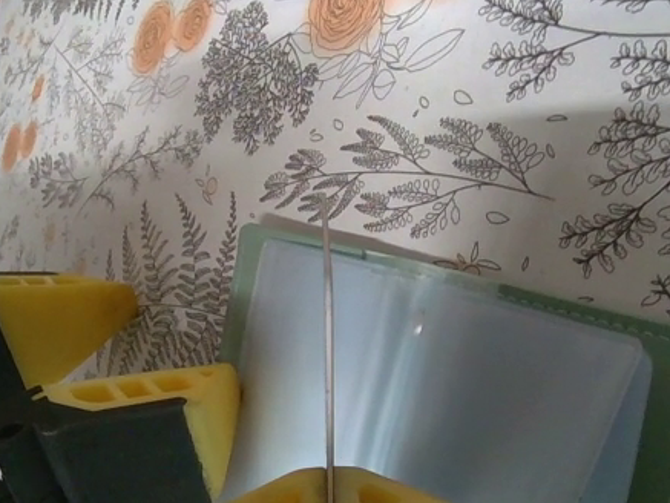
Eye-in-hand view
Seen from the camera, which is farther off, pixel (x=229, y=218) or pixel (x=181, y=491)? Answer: pixel (x=229, y=218)
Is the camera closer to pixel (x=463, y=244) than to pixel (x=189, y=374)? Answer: yes
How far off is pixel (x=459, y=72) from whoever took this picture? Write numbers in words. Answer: seventeen centimetres
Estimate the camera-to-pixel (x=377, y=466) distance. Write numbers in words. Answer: sixteen centimetres
